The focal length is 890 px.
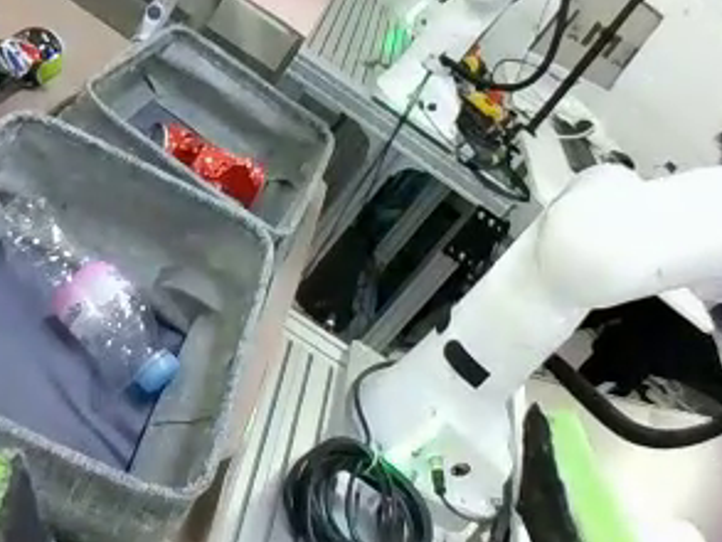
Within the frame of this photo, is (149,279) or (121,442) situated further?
(149,279)

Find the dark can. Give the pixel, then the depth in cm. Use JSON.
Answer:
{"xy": [6, 67], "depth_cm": 73.4}

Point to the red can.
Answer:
[213,161]

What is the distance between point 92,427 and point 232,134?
493 millimetres

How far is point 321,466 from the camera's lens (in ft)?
2.898

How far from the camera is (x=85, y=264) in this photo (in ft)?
2.124

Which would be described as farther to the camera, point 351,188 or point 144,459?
point 351,188

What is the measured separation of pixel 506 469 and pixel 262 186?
1.393 ft

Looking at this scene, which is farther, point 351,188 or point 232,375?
point 351,188

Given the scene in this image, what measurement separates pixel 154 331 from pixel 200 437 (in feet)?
0.561

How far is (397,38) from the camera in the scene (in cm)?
220.1

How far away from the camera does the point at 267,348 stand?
78.0 cm

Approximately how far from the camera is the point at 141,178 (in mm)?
654

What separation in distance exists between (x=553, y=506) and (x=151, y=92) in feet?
2.896

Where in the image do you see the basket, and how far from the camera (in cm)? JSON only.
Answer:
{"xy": [274, 109], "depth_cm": 98.3}

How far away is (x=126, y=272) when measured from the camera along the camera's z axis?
2.221ft

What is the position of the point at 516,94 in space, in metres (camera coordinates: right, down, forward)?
(0.413, -0.454, 2.290)

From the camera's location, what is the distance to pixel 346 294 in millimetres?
2455

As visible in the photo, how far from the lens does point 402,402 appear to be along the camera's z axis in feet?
3.163

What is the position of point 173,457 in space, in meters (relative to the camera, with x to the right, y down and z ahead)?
(-0.115, 0.117, 0.542)
